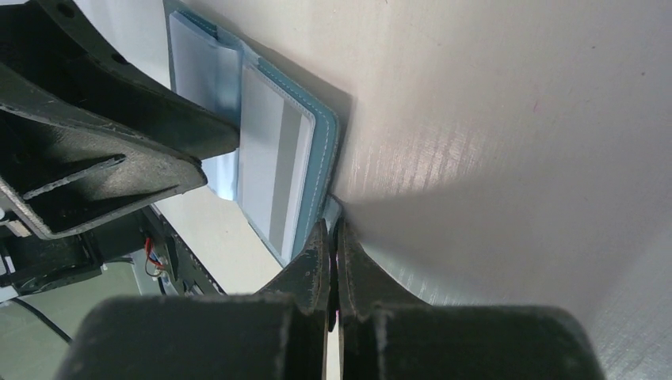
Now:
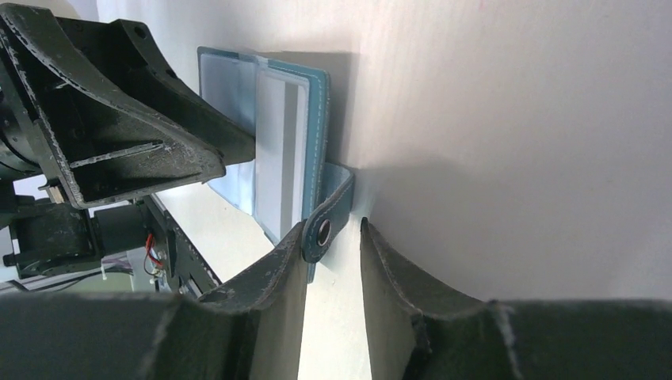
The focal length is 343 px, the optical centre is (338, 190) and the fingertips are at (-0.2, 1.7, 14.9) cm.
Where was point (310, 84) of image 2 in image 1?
[316, 122]
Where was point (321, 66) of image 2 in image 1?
[328, 102]
